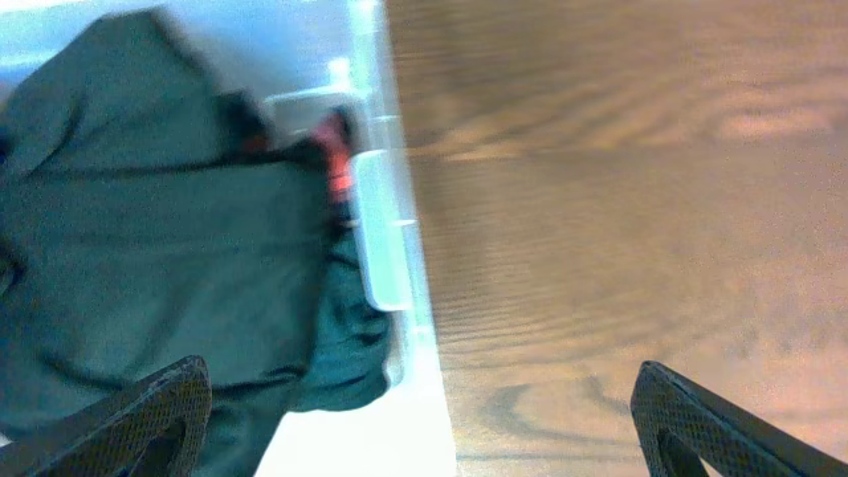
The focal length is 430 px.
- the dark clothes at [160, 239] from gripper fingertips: 19.2 centimetres
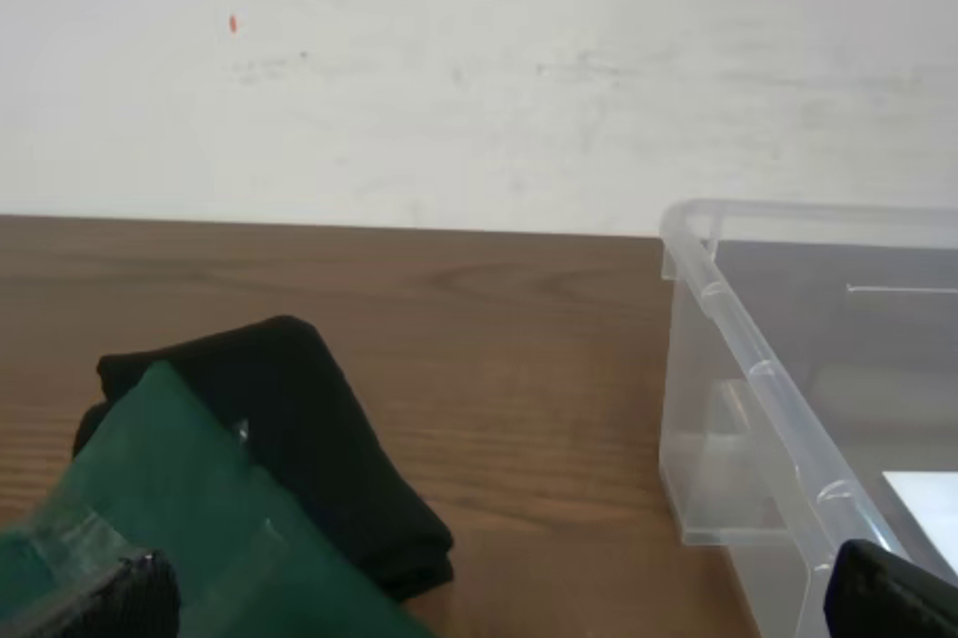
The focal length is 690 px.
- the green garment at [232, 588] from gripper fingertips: 15.3 centimetres
